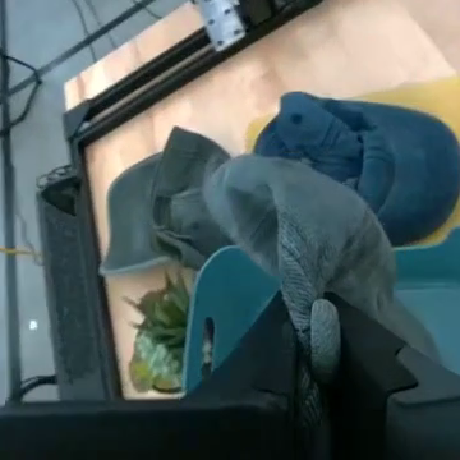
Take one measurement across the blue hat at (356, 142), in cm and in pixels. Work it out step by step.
Actual size: about 20.3 cm
Opposite edges: (283, 94), (454, 207)
Apparent size = sqrt((454 - 283)^2 + (207 - 94)^2) = 205 px
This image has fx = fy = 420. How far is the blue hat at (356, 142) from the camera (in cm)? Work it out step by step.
Depth = focal length * actual size / apparent size = 420 * 20.3 / 205 = 41.6 cm
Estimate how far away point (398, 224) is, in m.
0.411
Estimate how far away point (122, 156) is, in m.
0.669
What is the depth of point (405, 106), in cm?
44.8
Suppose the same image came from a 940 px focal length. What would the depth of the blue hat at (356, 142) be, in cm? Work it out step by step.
Depth = focal length * actual size / apparent size = 940 * 20.3 / 205 = 93.1 cm
